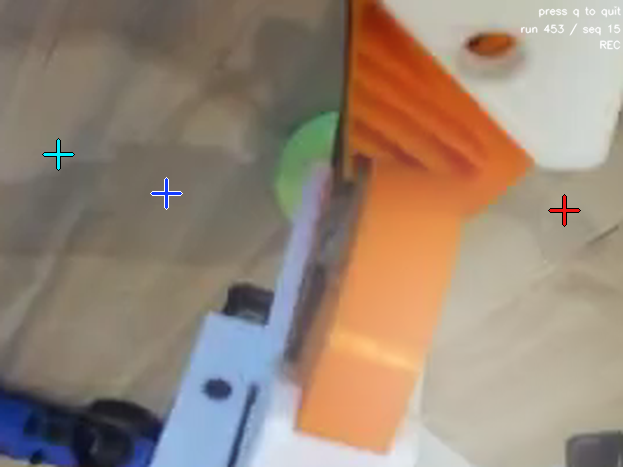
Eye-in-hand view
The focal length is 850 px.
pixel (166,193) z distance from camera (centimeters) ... 45
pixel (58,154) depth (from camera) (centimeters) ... 43
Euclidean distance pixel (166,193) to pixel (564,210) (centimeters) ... 20
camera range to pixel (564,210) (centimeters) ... 42
